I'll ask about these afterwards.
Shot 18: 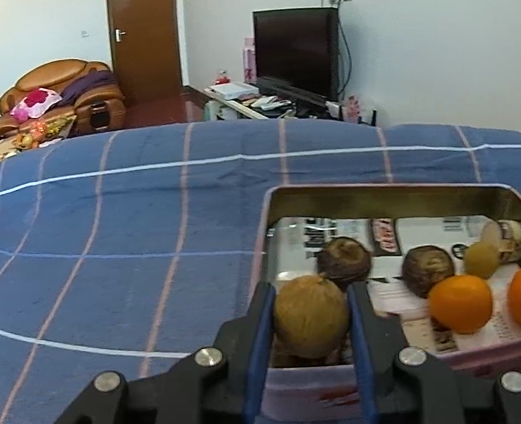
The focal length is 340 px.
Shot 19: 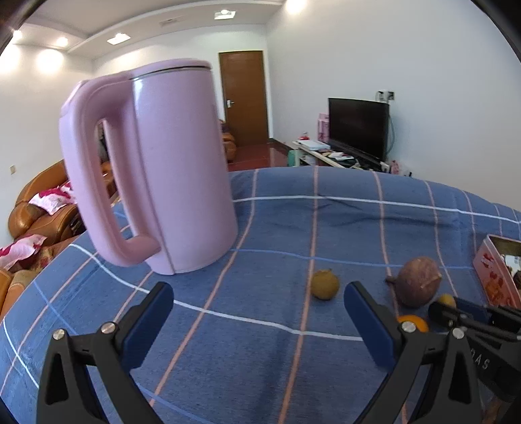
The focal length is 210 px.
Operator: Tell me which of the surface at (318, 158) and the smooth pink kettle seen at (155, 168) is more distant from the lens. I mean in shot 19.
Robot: the surface at (318, 158)
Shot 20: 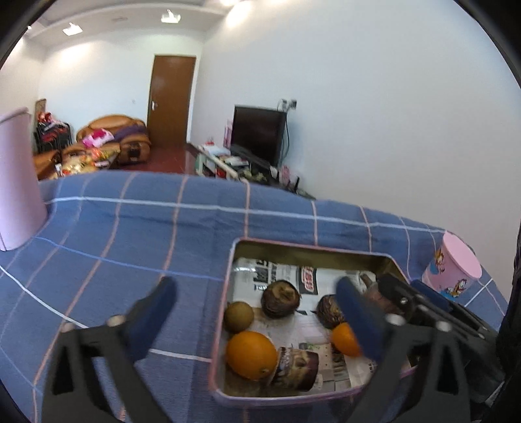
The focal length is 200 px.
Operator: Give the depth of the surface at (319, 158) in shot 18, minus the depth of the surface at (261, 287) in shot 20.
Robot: 3.4 in
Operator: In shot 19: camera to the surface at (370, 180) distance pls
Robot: 10.2 in
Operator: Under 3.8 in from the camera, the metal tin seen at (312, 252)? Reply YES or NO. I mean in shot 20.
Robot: NO
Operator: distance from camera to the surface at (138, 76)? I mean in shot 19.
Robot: 4.6 in
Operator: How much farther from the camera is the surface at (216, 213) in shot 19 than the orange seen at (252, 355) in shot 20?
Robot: 4.2 in
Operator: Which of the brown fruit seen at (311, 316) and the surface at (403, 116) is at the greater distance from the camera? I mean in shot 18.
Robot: the surface at (403, 116)
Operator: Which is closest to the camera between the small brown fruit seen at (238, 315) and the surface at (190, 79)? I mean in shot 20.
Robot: the small brown fruit seen at (238, 315)
